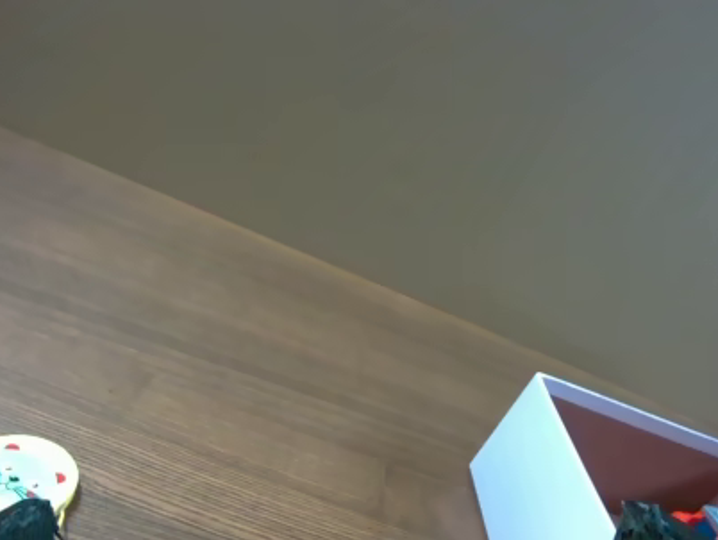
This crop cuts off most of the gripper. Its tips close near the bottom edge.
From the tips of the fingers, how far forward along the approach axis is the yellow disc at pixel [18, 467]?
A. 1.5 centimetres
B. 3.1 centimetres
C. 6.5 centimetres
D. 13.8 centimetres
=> D
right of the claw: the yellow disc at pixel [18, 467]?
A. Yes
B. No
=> B
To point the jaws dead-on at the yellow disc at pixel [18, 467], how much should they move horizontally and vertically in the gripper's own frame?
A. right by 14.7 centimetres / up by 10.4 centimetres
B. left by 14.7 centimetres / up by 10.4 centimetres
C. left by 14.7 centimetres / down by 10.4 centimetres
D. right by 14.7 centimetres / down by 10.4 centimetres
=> C
